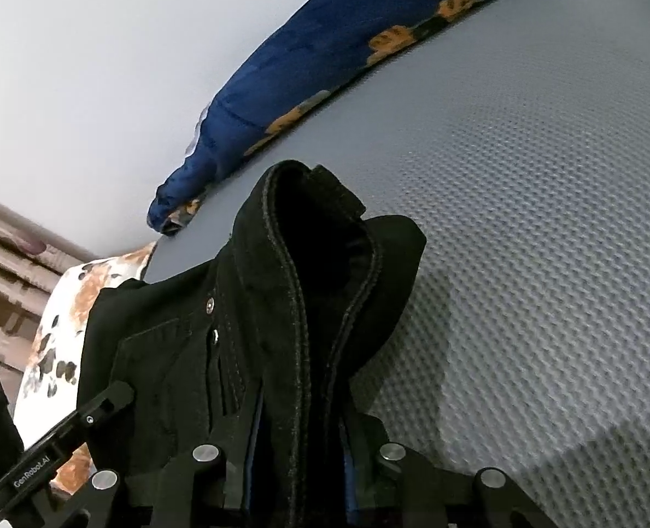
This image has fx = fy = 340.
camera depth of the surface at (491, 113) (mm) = 208
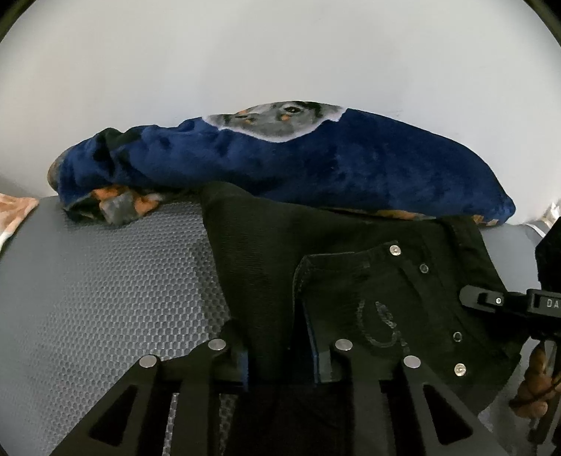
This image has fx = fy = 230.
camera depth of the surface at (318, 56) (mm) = 214
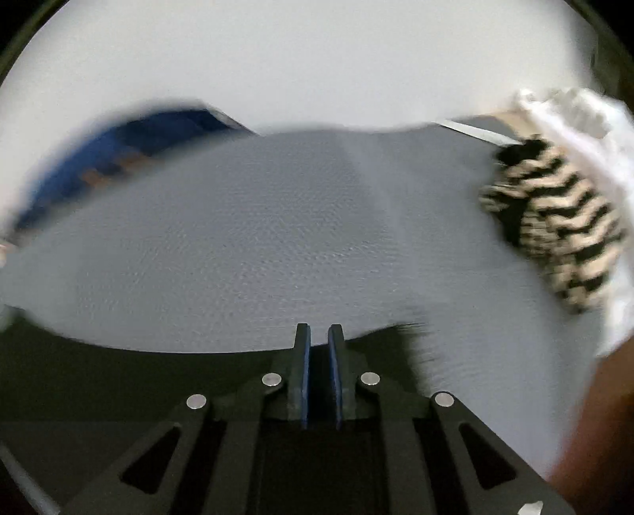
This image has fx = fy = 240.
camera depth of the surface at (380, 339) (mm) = 143
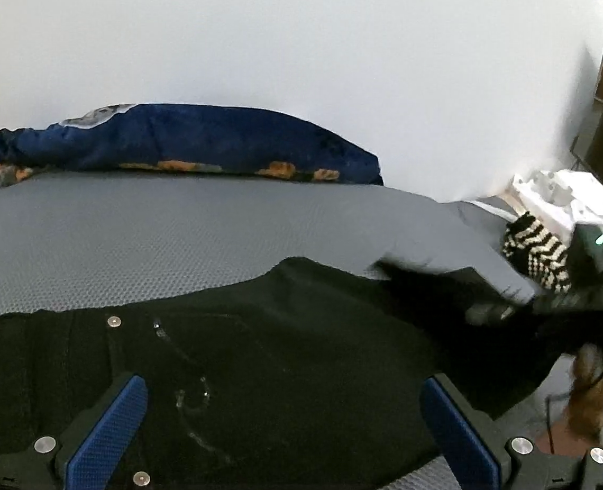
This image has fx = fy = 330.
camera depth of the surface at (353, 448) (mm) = 190
